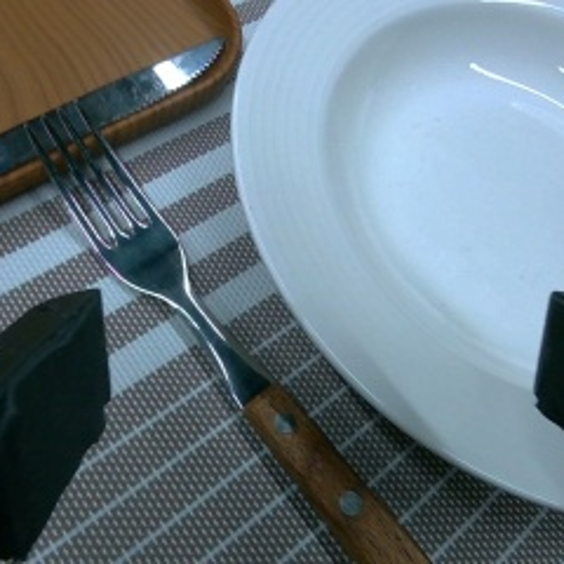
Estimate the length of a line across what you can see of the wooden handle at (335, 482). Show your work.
True span: about 1.4 cm
Edges: (311, 502), (351, 470)
Span in the image = sqrt((351 - 311)^2 + (502 - 470)^2) = 51 px
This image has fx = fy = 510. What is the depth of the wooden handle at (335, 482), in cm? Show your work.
Depth = focal length * true span / span in the image = 510 * 1.4 / 51 = 14.0 cm
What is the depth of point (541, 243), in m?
0.183
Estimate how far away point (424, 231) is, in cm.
17.5
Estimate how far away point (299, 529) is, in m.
0.139
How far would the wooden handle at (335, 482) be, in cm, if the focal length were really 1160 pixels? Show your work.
Depth = focal length * true span / span in the image = 1160 * 1.4 / 51 = 31.8 cm
